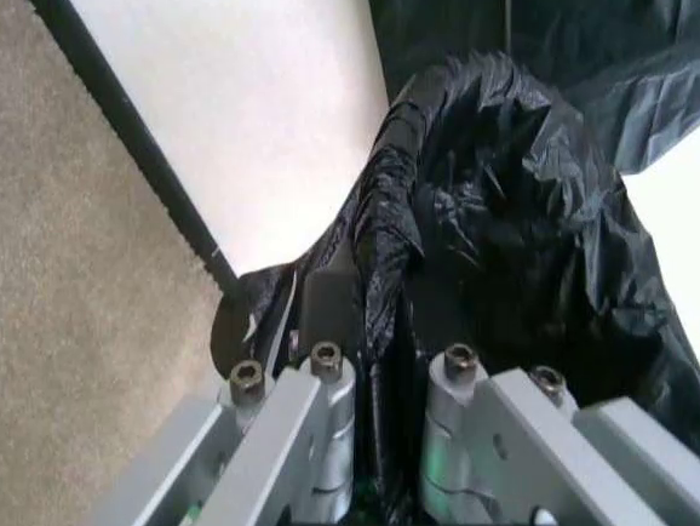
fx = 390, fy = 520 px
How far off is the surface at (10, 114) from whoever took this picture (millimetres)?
429 mm
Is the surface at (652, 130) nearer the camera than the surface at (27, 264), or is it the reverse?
the surface at (652, 130)
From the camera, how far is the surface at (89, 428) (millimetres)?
512 mm
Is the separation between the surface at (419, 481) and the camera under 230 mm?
yes
